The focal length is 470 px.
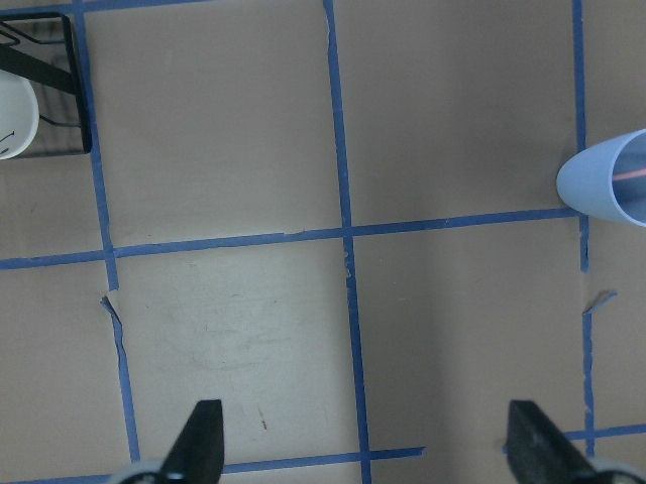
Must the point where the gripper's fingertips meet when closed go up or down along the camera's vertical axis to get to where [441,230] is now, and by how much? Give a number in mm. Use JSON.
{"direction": "up", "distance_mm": 71}

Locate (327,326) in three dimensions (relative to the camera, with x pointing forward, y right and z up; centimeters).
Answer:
(48.5, 0.2, -8.5)

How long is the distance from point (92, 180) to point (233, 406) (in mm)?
272

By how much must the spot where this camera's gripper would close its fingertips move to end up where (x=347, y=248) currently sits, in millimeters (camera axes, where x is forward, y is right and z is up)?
(317, 10, 53)

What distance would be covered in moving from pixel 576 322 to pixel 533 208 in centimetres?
12.9

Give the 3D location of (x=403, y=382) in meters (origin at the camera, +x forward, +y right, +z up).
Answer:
(0.492, 0.082, -0.146)

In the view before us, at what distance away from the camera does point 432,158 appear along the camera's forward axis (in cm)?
46.9

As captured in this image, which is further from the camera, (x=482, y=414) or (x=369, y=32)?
(x=482, y=414)

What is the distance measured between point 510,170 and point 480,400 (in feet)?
0.794

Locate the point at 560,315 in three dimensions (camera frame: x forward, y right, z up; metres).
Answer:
(0.487, 0.245, -0.074)

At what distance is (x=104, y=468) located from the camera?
0.497 m

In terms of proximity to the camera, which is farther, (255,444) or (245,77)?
(255,444)

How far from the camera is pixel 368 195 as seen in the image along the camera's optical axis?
472mm

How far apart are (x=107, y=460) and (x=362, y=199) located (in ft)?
1.267

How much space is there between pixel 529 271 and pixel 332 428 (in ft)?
0.862

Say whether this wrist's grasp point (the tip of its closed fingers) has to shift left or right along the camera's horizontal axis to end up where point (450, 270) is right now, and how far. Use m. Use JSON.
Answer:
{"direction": "right", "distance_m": 0.116}

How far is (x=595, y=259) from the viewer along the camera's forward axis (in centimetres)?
48.2

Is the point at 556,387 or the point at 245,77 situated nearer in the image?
the point at 245,77

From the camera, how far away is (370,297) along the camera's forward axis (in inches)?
19.00

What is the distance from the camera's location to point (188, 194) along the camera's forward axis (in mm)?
470

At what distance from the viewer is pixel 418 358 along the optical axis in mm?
490

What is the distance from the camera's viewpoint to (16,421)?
1.609 ft

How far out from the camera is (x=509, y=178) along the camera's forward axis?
47.3cm

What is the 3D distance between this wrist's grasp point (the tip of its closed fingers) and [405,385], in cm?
35.2

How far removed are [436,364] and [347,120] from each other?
0.268m
